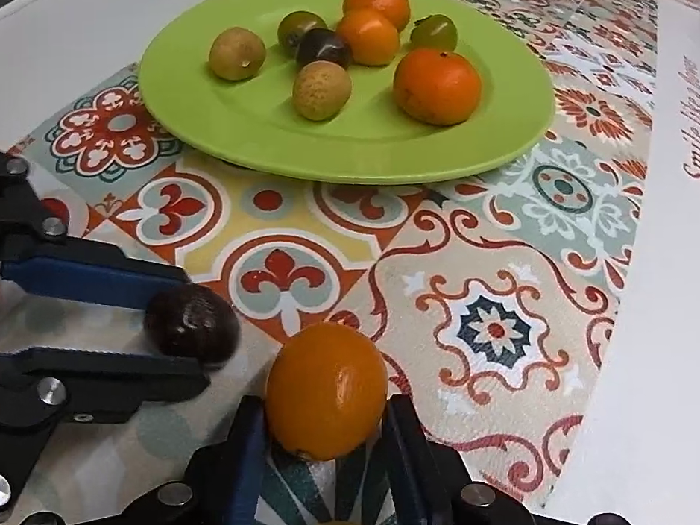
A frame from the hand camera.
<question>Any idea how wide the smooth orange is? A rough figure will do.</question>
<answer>Approximately 3 cm</answer>
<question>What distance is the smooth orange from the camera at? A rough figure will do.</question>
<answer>Approximately 11 cm</answer>
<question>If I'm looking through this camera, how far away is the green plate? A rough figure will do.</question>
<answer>Approximately 18 cm</answer>
